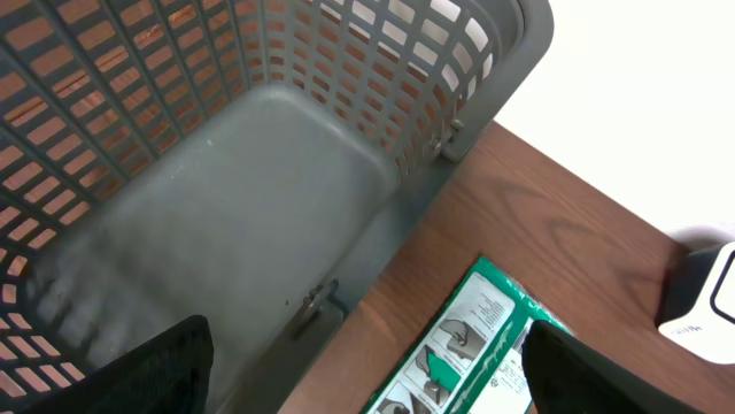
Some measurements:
**Question:** Which way must you shift to be aligned with the grey basket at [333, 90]: left or right?
a: right
b: left
**Answer:** b

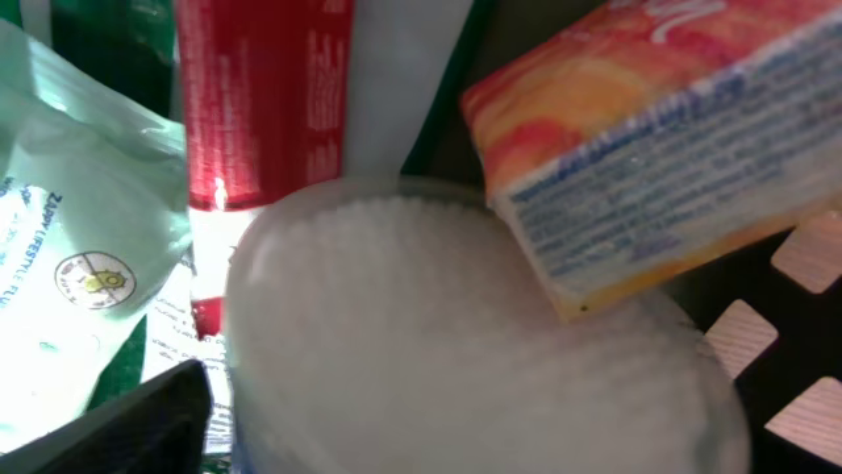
**Question:** Which way must you shift to be aligned with the green packet at [95, 231]: left or right?
a: right
b: left
**Answer:** b

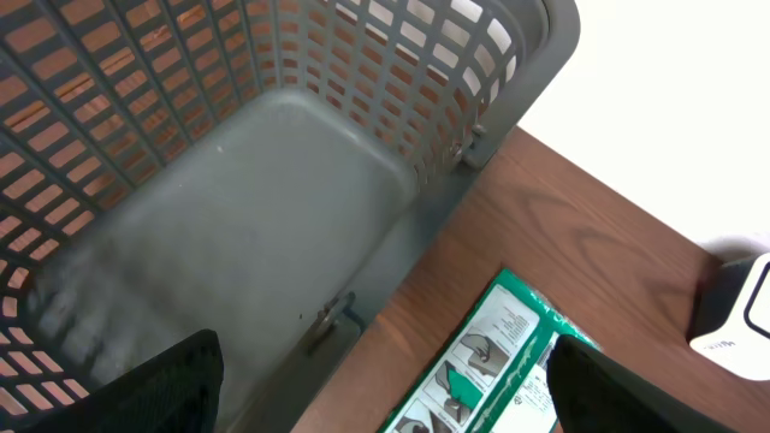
**Question:** Which way must you shift to be aligned with the grey basket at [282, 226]: left or right?
a: left
b: right
**Answer:** a

